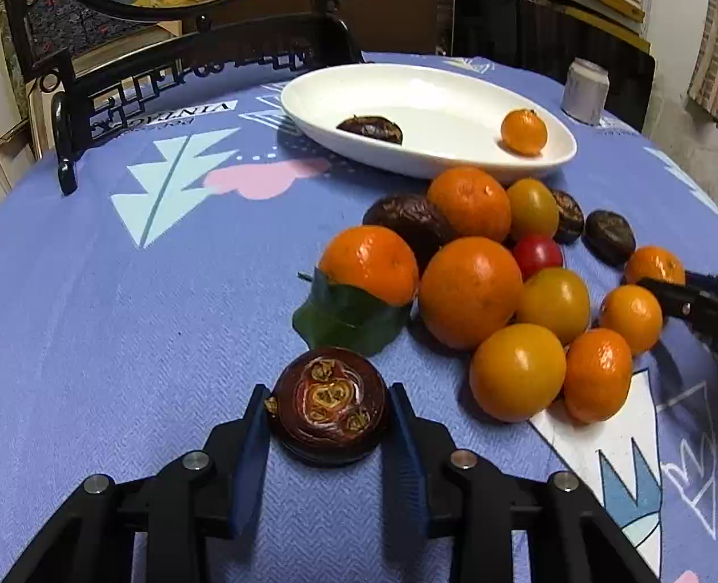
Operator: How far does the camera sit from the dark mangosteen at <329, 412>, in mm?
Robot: Its depth is about 103 mm.
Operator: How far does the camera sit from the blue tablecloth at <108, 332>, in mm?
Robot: Its depth is about 141 mm.
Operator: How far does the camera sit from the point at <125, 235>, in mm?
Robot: Its depth is about 187 mm.
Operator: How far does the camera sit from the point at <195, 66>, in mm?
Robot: Its depth is about 307 mm.
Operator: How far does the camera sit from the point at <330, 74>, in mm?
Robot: Its depth is about 314 mm.
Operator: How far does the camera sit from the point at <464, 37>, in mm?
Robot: Its depth is about 2057 mm.
